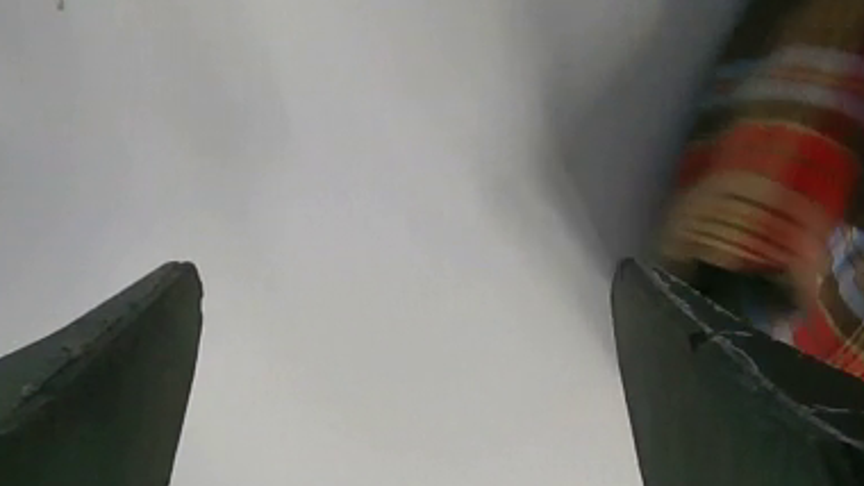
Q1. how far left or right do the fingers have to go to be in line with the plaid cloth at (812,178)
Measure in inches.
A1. For the plaid cloth at (812,178): 4.7 inches to the right.

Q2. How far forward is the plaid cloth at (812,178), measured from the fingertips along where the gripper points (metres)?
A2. Close to 0.080 metres.

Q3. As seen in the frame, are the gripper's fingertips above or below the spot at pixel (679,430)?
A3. In the frame, the gripper's fingertips are above the spot at pixel (679,430).

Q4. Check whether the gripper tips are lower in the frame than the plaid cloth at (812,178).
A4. Yes.

